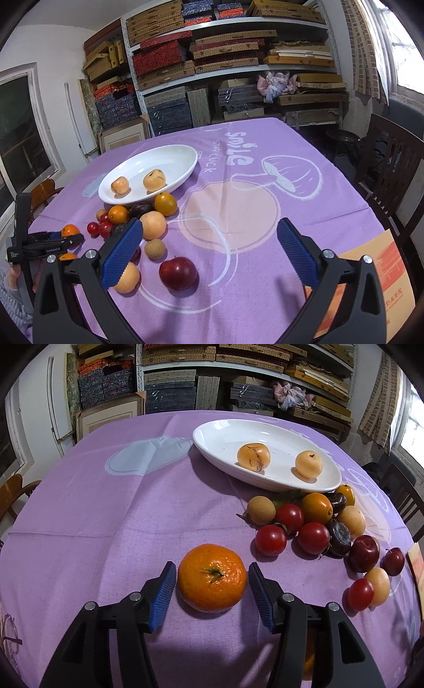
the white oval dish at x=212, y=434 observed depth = 10.4 inches
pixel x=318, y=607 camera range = 2.6 inches
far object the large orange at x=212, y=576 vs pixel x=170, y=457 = pixel x=170, y=457
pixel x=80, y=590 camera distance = 4.0 inches
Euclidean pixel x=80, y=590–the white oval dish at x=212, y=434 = 11.8 inches
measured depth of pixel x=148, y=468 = 8.7 inches
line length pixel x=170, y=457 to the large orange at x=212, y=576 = 8.6 inches
